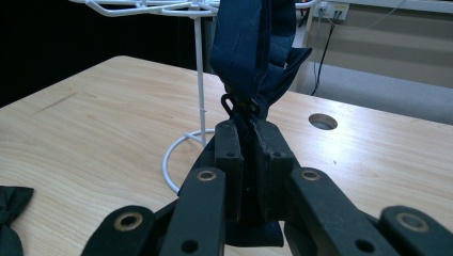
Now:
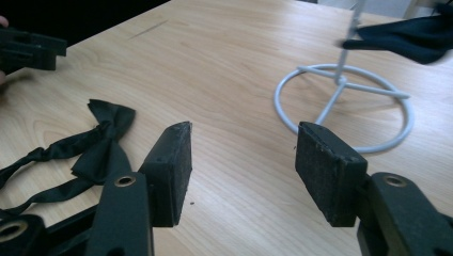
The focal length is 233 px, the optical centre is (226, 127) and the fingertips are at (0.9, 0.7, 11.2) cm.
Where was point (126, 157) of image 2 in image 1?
[18, 237]
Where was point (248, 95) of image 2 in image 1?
[142, 162]
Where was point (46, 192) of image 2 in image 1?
out of view
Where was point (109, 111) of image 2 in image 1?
[2, 195]
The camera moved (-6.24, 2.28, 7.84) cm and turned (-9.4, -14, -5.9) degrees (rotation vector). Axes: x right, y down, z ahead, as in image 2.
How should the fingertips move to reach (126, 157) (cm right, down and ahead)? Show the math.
In image 1: (18, 237)
Lens distortion: small, but the point shifts too little to triangulate reliably
Depth ≈ 20.8 cm
Right of the camera = (x − centre x) × depth / focal length = (126 − 226) × 20.8 / 233 = -8.9 cm
Down from the camera = (y − centre y) × depth / focal length = (157 − 127) × 20.8 / 233 = 2.7 cm
Offset = (right, down, depth) − fingertips = (-8.9, 2.7, 20.8) − (0.9, 0.7, 11.2) = (-9.8, 2.0, 9.6) cm
If I closed now, would that point be between the fingertips? no
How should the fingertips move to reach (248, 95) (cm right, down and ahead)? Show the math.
In image 1: (142, 162)
Lens distortion: small
Without the rotation = (142, 162) rotated by (9.4, 14, 5.9) degrees = (202, 117)
Parallax in x = 202 − 248 = -46 px
Pixels from centre = 202 − 226 = -24 px
Depth = (focal length × move right − pixels from centre × move ahead) / parallax = (233 × (-6.24) − (-24) × 7.84) / (-46) = (-1453.92 − (-188.16)) / (-46) = -1265.76 / (-46) = 27.5 cm
Right of the camera = (x − centre x) × depth / focal length = (248 − 226) × 27.5 / 233 = 2.6 cm
Down from the camera = (y − centre y) × depth / focal length = (95 − 127) × 27.5 / 233 = -3.8 cm
Offset = (right, down, depth) − fingertips = (2.6, -3.8, 27.5) − (0.9, 0.7, 11.2) = (1.7, -4.5, 16.3) cm
If I closed now, would that point be between the fingertips? no
